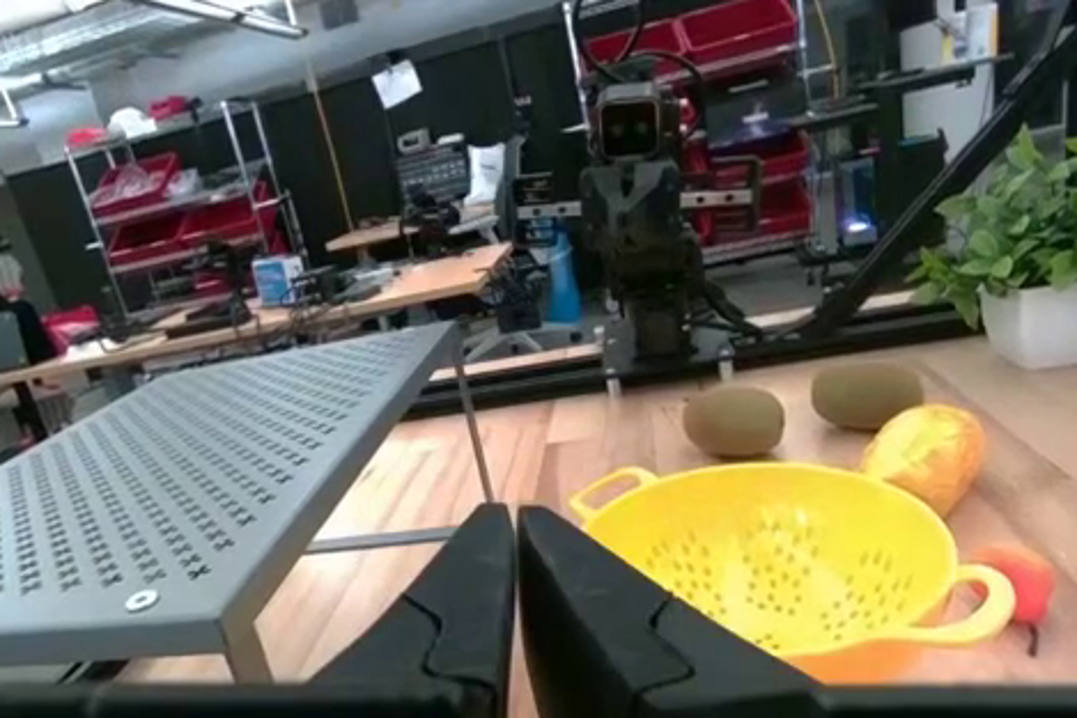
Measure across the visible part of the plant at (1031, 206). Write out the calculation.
Physical span ≈ 10.6 cm
Endpoints: (1012, 148), (1058, 288)
Apparent span = √((1058 − 1012)² + (288 − 148)²) = 147 px
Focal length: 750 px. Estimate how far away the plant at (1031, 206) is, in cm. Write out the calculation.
Depth = focal length × physical span ÷ apparent span = 750 × 10.6 ÷ 147 = 54.1 cm
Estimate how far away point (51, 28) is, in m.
4.831
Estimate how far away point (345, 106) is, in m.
4.774
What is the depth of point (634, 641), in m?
0.067
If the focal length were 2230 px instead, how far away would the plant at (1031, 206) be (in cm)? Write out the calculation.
Depth = focal length × physical span ÷ apparent span = 2230 × 10.6 ÷ 147 = 160.8 cm
